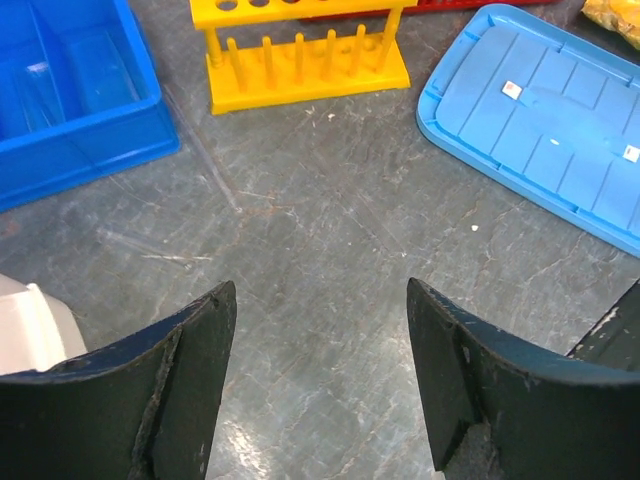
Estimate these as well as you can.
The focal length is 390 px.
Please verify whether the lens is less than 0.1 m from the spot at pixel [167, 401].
Yes.
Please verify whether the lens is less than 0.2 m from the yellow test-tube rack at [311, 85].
No.
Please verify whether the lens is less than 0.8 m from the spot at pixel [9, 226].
Yes.
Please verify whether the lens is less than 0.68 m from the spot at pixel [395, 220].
Yes.
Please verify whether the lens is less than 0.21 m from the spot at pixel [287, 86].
No.
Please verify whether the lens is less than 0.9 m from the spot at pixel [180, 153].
Yes.
